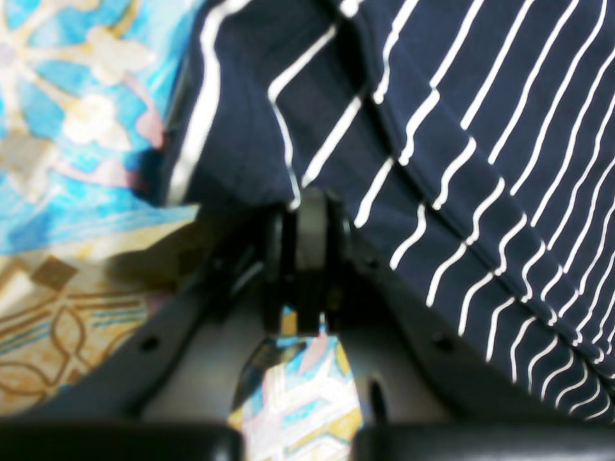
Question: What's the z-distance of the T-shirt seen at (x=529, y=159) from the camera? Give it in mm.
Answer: Approx. 185 millimetres

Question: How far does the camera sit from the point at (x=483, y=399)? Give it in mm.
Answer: Approx. 53 millimetres

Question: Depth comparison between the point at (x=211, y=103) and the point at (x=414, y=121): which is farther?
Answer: The point at (x=414, y=121)

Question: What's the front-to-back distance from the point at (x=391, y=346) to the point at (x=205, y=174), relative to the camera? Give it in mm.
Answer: Approx. 28 millimetres

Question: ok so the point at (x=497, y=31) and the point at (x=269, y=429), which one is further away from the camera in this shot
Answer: The point at (x=497, y=31)

